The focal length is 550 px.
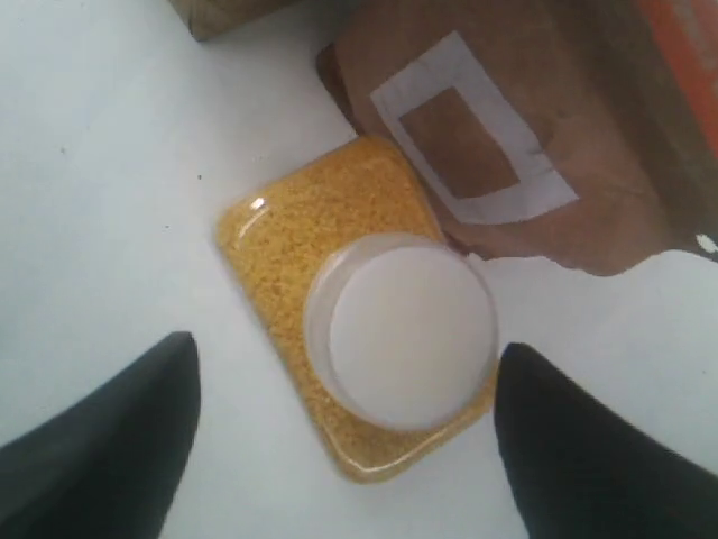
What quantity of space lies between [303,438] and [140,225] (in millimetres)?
122

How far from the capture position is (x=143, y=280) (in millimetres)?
242

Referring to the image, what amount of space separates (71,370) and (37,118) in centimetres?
10.6

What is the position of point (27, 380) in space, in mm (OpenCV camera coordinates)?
(-137, 55, 231)

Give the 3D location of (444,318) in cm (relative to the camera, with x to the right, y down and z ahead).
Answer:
(1.7, 1.5, 11.1)

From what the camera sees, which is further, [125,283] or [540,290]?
[540,290]

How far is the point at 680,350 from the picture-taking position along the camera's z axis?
12.56 inches

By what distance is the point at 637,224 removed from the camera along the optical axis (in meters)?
0.155

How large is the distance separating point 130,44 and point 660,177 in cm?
21.2

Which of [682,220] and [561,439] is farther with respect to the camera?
[682,220]

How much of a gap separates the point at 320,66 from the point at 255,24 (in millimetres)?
34

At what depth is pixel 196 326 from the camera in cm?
24.8

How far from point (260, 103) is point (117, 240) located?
88 mm

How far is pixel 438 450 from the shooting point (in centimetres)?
27.7

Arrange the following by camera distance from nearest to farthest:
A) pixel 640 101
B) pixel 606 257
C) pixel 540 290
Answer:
pixel 640 101, pixel 606 257, pixel 540 290

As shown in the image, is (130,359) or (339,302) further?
(130,359)

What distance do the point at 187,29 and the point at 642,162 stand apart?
0.194 metres

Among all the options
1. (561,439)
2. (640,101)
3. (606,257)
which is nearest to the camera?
(561,439)

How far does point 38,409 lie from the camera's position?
232mm

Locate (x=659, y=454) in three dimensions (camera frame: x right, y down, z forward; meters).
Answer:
(0.042, 0.029, 0.079)

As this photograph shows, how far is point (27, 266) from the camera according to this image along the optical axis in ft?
0.755

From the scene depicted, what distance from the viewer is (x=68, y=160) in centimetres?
23.4

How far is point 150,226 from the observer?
0.795 feet
